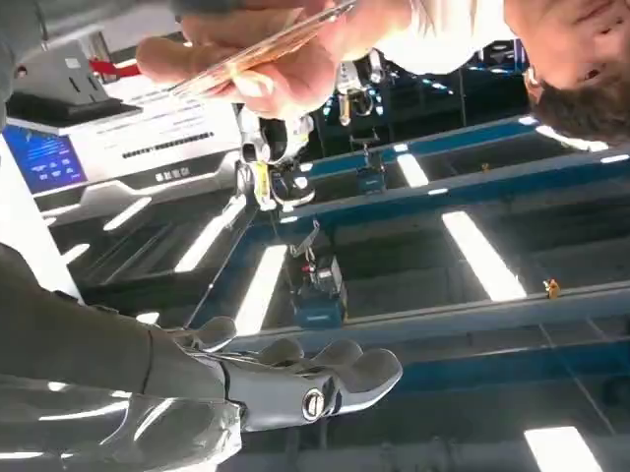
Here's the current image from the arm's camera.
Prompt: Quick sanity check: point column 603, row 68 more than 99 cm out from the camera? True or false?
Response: False

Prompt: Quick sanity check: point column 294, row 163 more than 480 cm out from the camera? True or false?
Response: False

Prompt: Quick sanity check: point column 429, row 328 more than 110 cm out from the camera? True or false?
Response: True

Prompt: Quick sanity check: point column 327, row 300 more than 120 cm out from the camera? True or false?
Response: True

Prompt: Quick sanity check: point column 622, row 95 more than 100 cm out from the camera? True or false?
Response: False

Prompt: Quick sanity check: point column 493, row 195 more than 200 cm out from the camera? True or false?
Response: True

